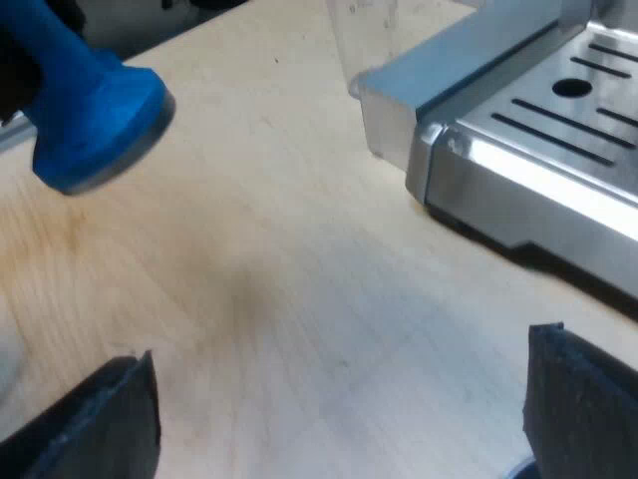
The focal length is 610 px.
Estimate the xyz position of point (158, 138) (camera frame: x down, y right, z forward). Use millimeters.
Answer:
(-35, -53, 192)

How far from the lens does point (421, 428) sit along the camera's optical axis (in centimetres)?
25.7

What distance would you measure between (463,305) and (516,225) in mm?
46

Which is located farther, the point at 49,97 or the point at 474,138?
the point at 474,138

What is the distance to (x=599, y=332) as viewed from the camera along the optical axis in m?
0.273

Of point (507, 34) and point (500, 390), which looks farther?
point (507, 34)

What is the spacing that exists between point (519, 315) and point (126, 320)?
0.204 metres

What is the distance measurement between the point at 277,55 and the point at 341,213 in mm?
218

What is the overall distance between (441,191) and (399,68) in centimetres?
9.4

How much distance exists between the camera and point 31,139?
488 millimetres

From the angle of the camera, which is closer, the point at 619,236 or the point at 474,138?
the point at 619,236

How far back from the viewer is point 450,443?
0.821 ft

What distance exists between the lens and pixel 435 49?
0.374 meters

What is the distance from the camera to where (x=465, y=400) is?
26.2cm

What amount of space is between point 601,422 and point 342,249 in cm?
25.9

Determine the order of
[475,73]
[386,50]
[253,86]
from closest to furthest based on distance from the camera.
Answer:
[475,73] < [386,50] < [253,86]

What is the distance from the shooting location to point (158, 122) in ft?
0.620

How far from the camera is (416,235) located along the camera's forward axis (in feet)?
1.106

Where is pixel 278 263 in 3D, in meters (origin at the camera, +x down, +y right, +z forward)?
(0.008, -0.028, 0.341)

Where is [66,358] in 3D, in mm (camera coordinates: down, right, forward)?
(56, -136, 320)

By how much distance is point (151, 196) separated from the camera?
40.7 centimetres

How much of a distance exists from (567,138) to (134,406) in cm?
24.5

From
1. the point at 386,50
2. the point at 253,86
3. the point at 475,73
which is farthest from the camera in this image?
the point at 253,86
